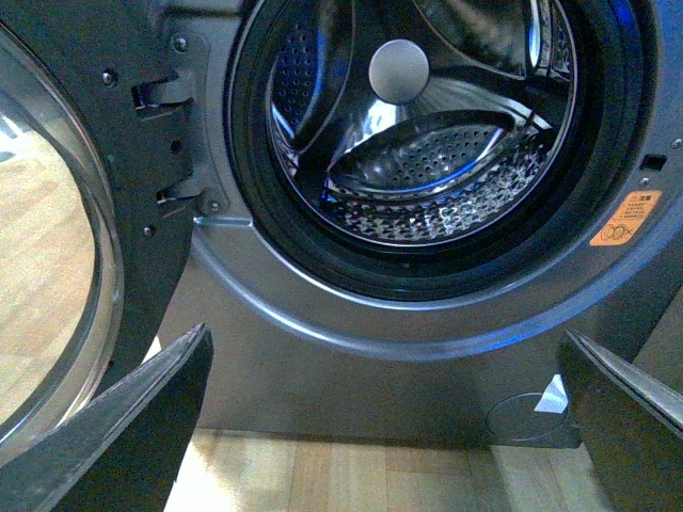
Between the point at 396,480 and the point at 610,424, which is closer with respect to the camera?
the point at 610,424

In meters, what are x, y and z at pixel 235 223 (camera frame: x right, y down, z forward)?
(-0.113, -0.041, 0.454)

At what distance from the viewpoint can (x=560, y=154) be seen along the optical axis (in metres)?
0.44

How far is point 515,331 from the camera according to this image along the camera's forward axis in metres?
0.52

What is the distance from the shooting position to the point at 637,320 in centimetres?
49.7

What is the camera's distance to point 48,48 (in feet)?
0.81

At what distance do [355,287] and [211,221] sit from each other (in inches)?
7.22

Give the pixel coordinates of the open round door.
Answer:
(53, 267)

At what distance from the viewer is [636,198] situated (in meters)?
0.41

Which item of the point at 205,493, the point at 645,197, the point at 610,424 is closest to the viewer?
the point at 610,424

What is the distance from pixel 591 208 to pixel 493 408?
313 millimetres

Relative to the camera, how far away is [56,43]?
249mm

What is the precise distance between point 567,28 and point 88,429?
45.8 centimetres

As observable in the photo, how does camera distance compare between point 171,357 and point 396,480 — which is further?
point 396,480

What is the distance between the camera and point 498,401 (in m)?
0.59

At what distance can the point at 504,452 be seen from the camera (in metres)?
0.68

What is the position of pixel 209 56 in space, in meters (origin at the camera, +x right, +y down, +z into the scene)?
(-0.111, -0.174, 0.357)

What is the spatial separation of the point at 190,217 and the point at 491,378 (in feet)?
1.40
